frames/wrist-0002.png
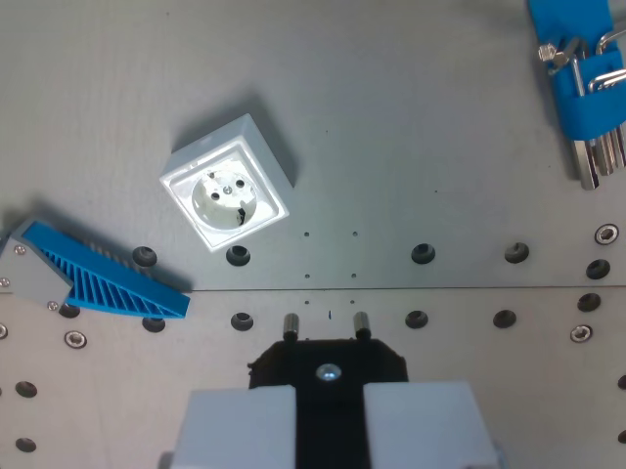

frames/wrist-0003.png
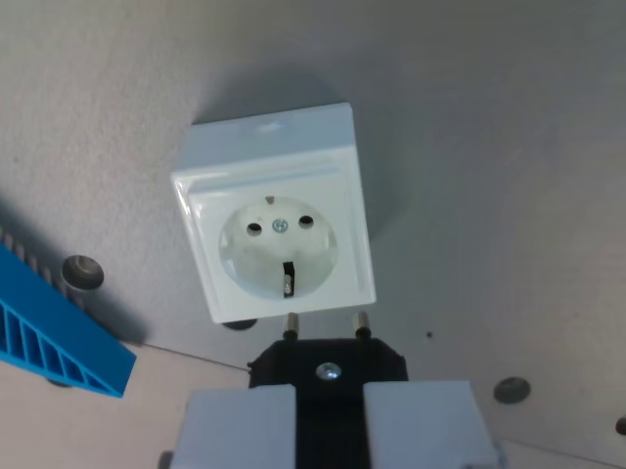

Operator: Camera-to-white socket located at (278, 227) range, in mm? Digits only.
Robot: 215
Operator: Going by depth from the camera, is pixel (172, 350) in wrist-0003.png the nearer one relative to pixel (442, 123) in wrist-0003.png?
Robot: no
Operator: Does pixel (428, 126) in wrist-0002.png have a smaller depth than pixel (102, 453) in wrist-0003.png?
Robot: no
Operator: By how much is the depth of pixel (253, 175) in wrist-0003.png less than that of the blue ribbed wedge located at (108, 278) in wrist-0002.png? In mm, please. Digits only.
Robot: 231
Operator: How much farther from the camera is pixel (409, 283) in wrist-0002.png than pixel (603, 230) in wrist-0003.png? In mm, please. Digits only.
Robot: 211
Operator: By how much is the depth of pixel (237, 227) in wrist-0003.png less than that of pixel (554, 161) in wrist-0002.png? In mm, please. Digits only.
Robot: 211
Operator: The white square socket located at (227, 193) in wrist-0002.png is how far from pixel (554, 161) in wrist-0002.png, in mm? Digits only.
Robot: 226
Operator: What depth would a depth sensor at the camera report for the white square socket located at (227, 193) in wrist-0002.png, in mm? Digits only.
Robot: 391
